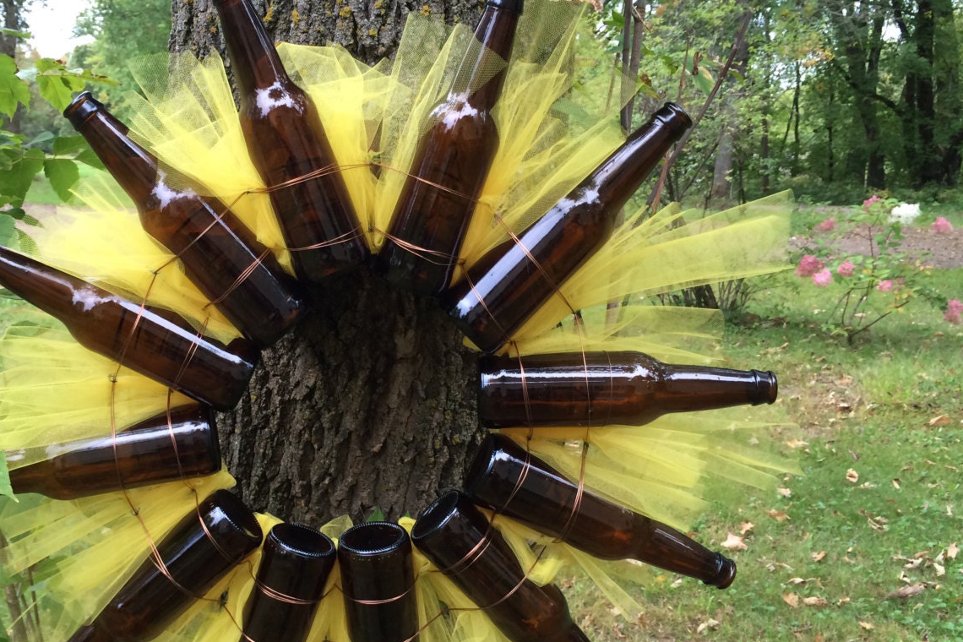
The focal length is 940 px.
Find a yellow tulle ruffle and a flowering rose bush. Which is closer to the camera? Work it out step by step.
Yellow tulle ruffle: pixel (372, 171), depth ≈ 68.9 cm
Flowering rose bush: pixel (869, 268), depth ≈ 342.5 cm
Depths: 68.9 < 342.5
Closer to the camera: yellow tulle ruffle
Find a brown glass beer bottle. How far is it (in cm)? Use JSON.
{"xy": [451, 159], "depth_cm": 64.1}
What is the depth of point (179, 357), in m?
0.647
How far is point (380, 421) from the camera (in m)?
0.776
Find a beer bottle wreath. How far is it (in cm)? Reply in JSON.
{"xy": [222, 287], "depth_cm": 65.5}
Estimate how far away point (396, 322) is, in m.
0.749
